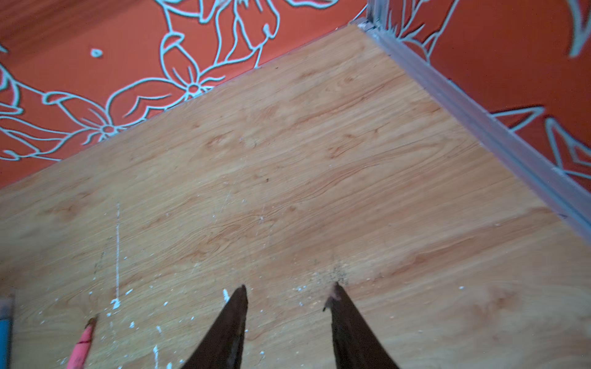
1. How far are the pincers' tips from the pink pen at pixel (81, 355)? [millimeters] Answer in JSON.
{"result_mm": 351}
